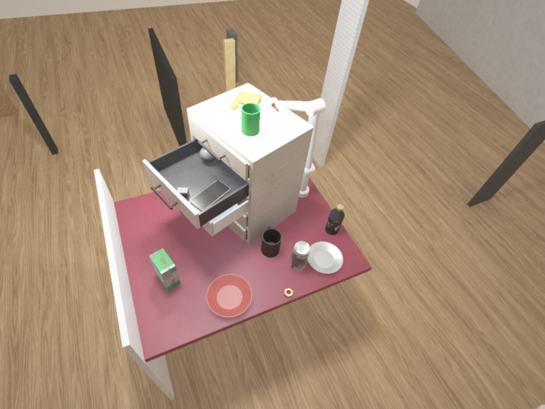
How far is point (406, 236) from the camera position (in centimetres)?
247.8

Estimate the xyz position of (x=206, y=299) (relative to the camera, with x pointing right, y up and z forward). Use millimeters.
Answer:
(-259, -374, 1296)

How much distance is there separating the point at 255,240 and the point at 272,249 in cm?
13.2

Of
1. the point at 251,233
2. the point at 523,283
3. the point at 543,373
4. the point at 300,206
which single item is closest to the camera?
the point at 251,233

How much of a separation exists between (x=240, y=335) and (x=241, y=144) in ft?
4.092

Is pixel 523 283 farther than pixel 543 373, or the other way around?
pixel 523 283

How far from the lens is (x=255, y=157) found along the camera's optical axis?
1.117 m

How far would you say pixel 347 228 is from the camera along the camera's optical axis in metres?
2.488

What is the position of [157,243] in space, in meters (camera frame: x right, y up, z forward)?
(-0.516, -0.172, 1.469)

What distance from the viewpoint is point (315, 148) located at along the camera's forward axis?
2.868 m

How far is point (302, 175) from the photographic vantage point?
144.2 centimetres

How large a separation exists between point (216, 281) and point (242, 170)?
0.493m

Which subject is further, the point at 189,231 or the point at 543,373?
the point at 543,373

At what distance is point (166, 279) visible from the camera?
49.61 inches

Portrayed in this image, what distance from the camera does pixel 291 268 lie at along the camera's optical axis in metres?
1.434

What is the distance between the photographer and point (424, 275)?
7.485 feet

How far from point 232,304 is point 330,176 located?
5.803ft

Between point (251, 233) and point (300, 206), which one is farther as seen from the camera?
point (300, 206)

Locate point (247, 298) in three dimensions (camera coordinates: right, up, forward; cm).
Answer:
(-10.0, -37.7, 132.2)

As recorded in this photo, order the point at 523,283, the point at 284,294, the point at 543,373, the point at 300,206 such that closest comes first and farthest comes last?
the point at 284,294 < the point at 300,206 < the point at 543,373 < the point at 523,283

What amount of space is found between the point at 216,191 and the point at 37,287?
5.063ft

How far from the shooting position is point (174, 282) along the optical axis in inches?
51.86

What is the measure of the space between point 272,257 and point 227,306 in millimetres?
293
